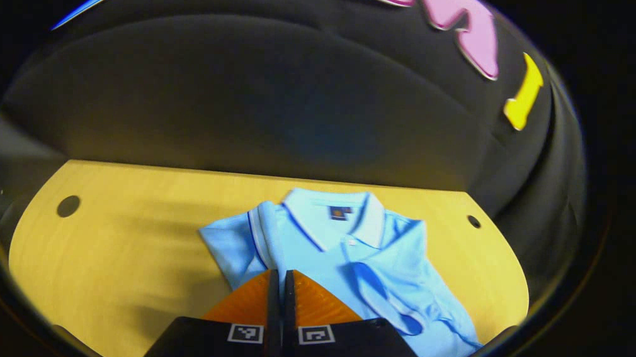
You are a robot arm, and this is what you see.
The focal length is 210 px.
From where the camera stands, is point (x=240, y=112) or point (x=286, y=138) closer? Reply in plain English.
Going with point (x=240, y=112).

From where the camera stands, is the light-blue polo shirt at (x=347, y=255) or point (x=334, y=182) closer? Reply in plain English.
Going with the light-blue polo shirt at (x=347, y=255).

From where the camera stands, is point (x=329, y=68) or point (x=358, y=200) closer? Reply in plain English.
Going with point (x=329, y=68).

From where the camera stands, is point (x=428, y=247) or point (x=295, y=134) closer? Reply in plain English.
Going with point (x=295, y=134).

